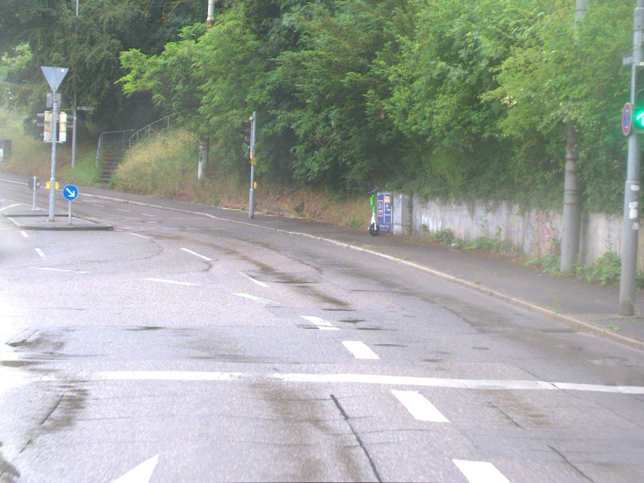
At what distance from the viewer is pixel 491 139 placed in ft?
99.2

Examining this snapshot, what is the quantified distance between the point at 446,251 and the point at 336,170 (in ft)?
39.3

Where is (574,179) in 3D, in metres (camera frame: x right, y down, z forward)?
(4.86, -1.18, 26.61)

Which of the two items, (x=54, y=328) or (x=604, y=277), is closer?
(x=54, y=328)

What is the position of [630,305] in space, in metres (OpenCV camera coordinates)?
(4.40, 0.91, 19.63)

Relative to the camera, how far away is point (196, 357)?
43.7ft

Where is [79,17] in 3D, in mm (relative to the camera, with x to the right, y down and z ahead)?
(-10412, -9570, 59332)

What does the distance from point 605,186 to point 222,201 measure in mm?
26547

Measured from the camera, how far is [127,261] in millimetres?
26678

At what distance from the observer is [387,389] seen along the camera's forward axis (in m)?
11.4

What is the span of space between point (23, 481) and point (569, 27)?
56.8 ft

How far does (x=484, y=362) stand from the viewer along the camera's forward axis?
1372 centimetres

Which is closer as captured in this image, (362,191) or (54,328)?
(54,328)

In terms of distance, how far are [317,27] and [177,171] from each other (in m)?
16.9

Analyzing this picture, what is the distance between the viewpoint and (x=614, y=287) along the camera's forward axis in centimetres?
2234

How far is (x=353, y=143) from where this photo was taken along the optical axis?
39.4m

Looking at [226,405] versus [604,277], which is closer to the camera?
[226,405]

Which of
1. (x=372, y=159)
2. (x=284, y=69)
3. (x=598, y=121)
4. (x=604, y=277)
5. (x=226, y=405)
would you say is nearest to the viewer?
(x=226, y=405)

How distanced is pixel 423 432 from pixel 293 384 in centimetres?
243

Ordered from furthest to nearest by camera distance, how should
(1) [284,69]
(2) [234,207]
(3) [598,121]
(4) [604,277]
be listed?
(2) [234,207] → (1) [284,69] → (4) [604,277] → (3) [598,121]

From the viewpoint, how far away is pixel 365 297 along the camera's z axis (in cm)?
2089

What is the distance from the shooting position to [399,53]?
109ft

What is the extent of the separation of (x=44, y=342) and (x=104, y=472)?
7137 millimetres
